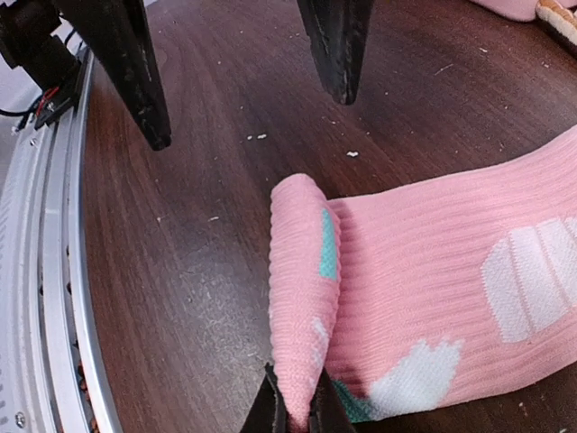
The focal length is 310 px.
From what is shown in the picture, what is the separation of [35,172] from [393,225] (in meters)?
0.306

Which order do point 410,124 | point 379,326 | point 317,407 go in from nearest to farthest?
point 317,407 → point 379,326 → point 410,124

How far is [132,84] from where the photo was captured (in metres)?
0.073

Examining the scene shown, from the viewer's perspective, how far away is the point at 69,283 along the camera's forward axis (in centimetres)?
14.4

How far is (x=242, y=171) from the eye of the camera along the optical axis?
0.495 feet

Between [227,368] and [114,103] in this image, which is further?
[114,103]

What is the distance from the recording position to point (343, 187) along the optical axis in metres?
0.132

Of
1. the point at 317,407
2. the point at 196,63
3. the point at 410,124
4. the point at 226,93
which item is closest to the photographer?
the point at 317,407

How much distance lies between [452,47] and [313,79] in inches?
3.94

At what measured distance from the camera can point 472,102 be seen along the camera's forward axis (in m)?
0.139

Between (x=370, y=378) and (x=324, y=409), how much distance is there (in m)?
0.027

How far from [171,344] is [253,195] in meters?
0.077

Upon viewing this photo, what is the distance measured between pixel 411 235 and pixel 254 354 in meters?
0.073

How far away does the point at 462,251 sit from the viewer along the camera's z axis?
0.098 m

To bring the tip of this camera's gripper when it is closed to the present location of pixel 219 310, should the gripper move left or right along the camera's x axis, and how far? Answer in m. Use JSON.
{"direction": "left", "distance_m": 0.031}

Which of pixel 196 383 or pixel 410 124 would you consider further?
pixel 410 124

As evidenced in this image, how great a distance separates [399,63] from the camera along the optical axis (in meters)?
0.167

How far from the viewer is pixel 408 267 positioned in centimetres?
10.2

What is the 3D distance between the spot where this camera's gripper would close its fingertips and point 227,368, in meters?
0.030

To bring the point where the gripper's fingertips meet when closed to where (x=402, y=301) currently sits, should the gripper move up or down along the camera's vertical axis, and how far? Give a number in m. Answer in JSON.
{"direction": "up", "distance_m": 0.025}

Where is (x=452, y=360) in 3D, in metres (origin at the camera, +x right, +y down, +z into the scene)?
(0.050, 0.046, 0.080)

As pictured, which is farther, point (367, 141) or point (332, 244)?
point (367, 141)

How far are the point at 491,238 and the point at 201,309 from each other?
0.387 ft

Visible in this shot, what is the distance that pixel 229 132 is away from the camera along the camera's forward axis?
168mm

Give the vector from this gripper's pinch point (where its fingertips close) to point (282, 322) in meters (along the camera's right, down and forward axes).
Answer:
(-0.005, -0.023, -0.007)

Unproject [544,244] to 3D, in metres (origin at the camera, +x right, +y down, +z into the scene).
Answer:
(0.093, 0.011, 0.087)

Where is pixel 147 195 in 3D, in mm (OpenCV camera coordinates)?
(-83, -11, 161)
